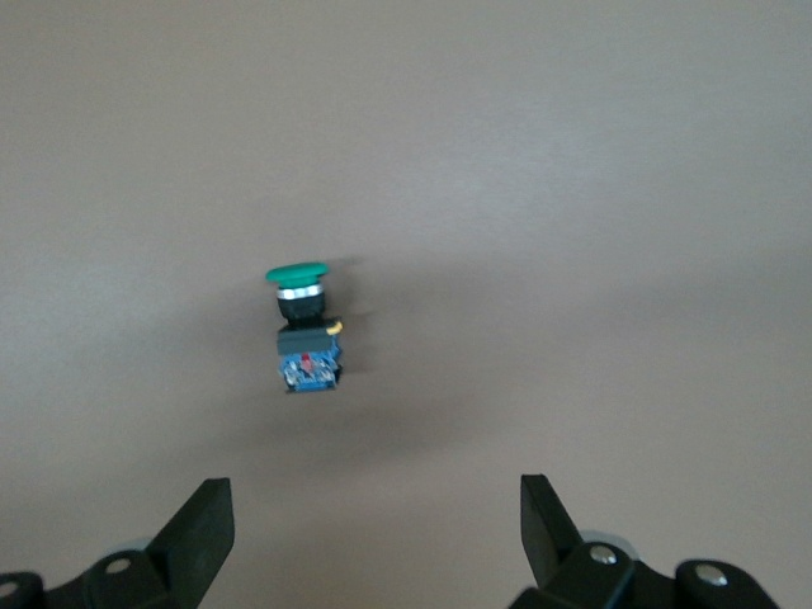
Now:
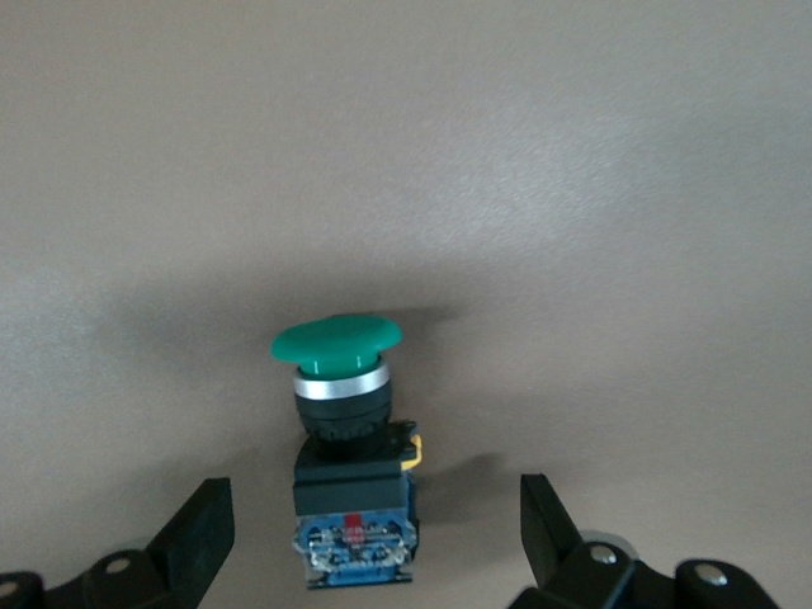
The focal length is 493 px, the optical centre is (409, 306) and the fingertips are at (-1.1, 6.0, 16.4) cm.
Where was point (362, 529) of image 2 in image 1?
[309, 361]
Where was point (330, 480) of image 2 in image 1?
[295, 338]
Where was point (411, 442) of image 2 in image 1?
[334, 321]
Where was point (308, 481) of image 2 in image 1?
[284, 339]
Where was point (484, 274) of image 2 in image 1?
[375, 243]
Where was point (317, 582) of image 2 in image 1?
[290, 389]
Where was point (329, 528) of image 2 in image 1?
[294, 361]
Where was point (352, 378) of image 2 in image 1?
[304, 288]
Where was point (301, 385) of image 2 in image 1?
[279, 292]
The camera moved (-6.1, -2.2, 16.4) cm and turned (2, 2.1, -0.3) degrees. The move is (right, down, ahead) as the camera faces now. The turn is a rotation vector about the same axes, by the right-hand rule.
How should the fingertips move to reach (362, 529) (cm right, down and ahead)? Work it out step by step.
Match in image 1: (309, 361)
Lens distortion: small
With the camera's turn undone = (309, 361) rotated by (-2, -2.1, 0.3) degrees = (289, 378)
Disparity in y = 378 - 529 = -151 px
Pixels from centre = 378 - 306 = 72 px
Depth = (focal length × move down - pixels from centre × move ahead) / disparity = (493 × (-2.2) - 72 × 16.4) / (-151) = (-1084.6 - 1180.8) / (-151) = -2265.4 / (-151) = 15.0 cm
Right of the camera = (x - centre x) × depth / focal length = (362 - 409) × 15.0 / 493 = -1.4 cm
Down from the camera = (y - centre y) × depth / focal length = (529 - 306) × 15.0 / 493 = 6.8 cm
From the fingertips = (right, down, depth) - fingertips = (-1.4, 6.8, 15.0) - (-1.1, 6.0, 16.4) = (-0.3, 0.8, -1.4) cm
Between the fingers? yes
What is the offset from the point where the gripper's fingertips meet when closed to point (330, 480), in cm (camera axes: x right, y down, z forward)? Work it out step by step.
Match in image 1: (295, 338)
Lens distortion: small
With the camera's turn undone = (295, 338) rotated by (-2, -2.1, 0.3) degrees = (275, 355)
Disparity in y = 355 - 480 = -125 px
Pixels from centre = 355 - 306 = 49 px
Depth = (focal length × move down - pixels from centre × move ahead) / disparity = (493 × (-2.2) - 49 × 16.4) / (-125) = (-1084.6 - 803.6) / (-125) = -1888.2 / (-125) = 15.1 cm
Right of the camera = (x - centre x) × depth / focal length = (330 - 409) × 15.1 / 493 = -2.4 cm
Down from the camera = (y - centre y) × depth / focal length = (480 - 306) × 15.1 / 493 = 5.3 cm
From the fingertips = (right, down, depth) - fingertips = (-2.4, 5.3, 15.1) - (-1.1, 6.0, 16.4) = (-1.3, -0.7, -1.3) cm
Between the fingers? yes
